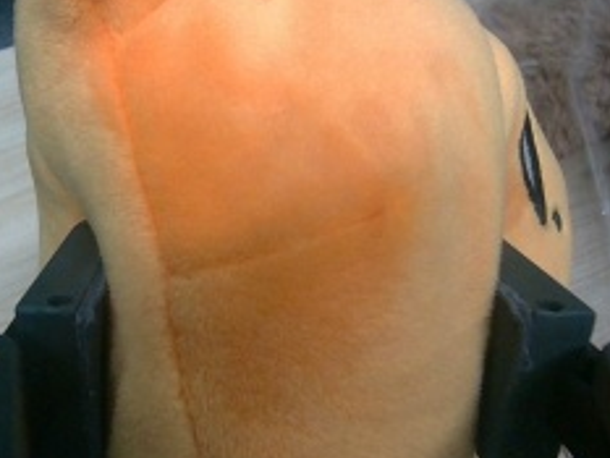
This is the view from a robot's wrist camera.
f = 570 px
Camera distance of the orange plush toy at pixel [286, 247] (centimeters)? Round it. ~7 cm
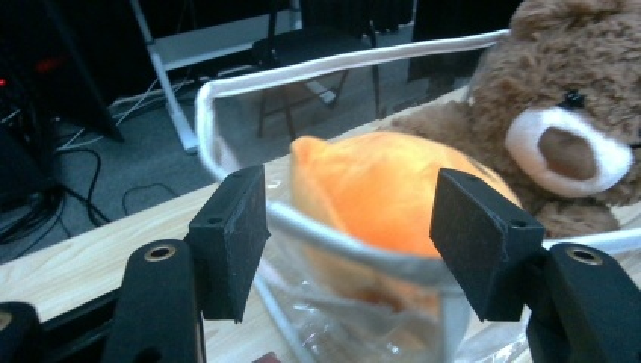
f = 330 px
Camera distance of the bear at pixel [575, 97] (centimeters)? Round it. ~18 cm
